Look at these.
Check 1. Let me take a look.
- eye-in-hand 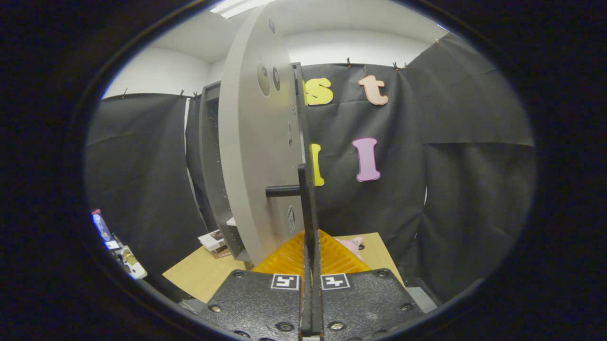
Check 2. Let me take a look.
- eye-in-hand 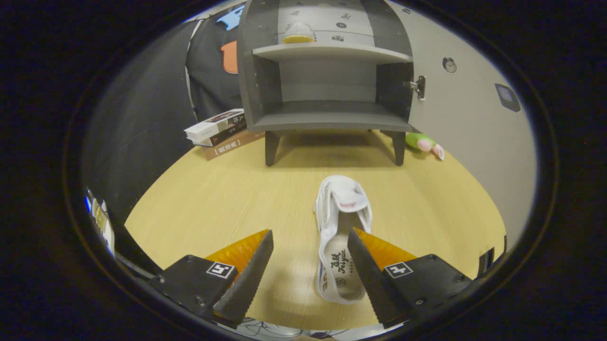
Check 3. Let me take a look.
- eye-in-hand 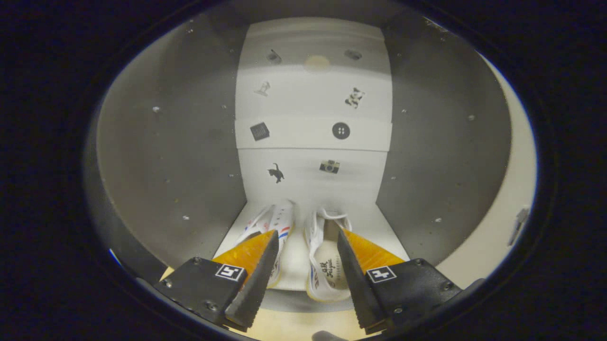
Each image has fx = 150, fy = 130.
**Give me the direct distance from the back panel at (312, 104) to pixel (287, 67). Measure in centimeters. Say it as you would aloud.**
eleven centimetres

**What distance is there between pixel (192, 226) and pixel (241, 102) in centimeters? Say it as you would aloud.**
twenty-seven centimetres

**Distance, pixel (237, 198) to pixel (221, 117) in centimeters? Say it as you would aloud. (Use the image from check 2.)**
thirty-eight centimetres

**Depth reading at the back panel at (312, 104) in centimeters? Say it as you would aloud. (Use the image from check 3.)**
twenty-six centimetres

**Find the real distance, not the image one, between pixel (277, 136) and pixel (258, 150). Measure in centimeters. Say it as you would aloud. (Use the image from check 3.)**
five centimetres

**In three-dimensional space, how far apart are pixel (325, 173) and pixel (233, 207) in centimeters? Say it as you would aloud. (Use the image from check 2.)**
twenty-three centimetres

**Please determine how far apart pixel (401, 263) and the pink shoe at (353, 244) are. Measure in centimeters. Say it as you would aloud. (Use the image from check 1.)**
eighty-seven centimetres

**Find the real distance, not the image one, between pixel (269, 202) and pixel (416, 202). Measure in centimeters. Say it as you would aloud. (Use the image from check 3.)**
thirty-one centimetres

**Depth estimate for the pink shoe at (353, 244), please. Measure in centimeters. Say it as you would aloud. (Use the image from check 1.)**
sixty-two centimetres

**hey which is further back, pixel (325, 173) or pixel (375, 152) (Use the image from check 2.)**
pixel (375, 152)

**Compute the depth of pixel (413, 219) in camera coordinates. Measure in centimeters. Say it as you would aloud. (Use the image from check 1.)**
eighty-five centimetres

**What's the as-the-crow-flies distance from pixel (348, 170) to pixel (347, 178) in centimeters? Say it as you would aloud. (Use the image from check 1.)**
six centimetres

